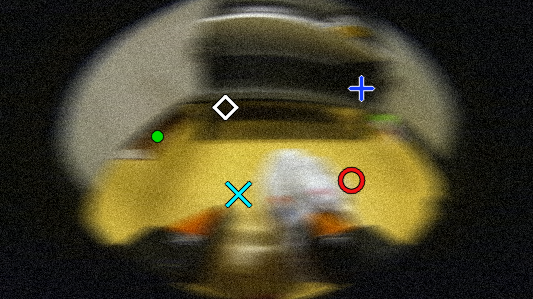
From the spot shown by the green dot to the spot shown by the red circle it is 17 inches.
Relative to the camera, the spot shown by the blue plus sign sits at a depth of 12 inches.
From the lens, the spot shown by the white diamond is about 18 inches away.
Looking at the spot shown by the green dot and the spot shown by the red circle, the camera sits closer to the spot shown by the red circle.
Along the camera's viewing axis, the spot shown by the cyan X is 7 inches out.
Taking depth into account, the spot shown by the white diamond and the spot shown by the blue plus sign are 19 inches apart.
